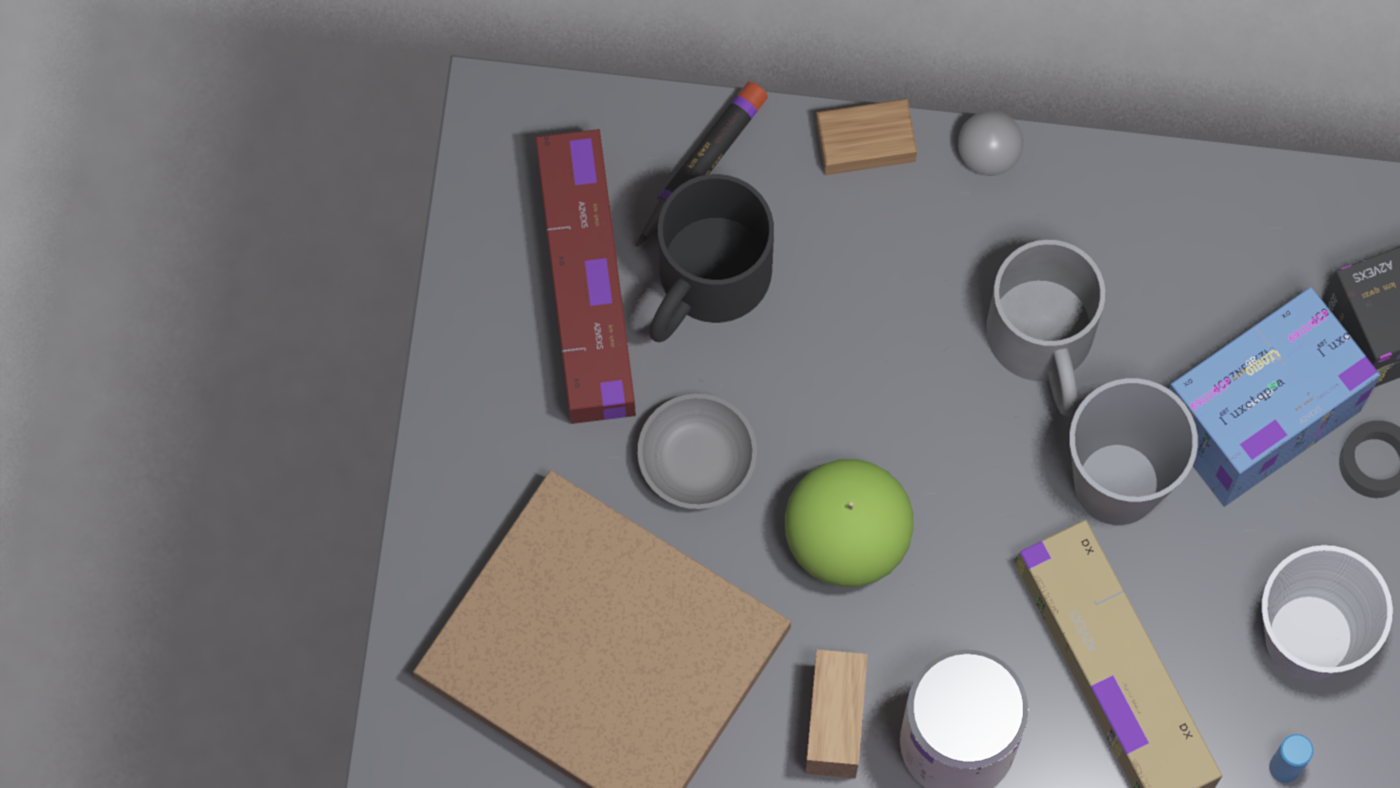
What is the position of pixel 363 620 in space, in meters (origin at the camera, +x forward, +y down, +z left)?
(3.377, 0.183, 0.271)

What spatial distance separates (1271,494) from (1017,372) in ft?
0.596

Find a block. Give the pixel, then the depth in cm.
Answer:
[866,137], 274.8 cm

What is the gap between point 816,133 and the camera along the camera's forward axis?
277.4 centimetres

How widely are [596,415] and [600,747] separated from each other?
220 millimetres

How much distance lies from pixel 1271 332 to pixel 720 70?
95.6 centimetres

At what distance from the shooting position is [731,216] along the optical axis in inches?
108.09

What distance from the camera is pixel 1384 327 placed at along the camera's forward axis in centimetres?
265.2

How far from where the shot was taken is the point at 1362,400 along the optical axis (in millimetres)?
2682

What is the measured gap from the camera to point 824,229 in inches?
108.47

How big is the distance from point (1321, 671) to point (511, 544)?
517mm

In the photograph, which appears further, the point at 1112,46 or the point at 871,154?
the point at 1112,46

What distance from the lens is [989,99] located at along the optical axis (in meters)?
3.498

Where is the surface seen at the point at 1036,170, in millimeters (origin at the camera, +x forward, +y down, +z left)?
(2766, -148, -222)

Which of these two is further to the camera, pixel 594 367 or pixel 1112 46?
pixel 1112 46

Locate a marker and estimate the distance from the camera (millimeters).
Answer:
[711,147], 2753 millimeters

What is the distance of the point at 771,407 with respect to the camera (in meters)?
2.722

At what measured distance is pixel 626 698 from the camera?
2645mm
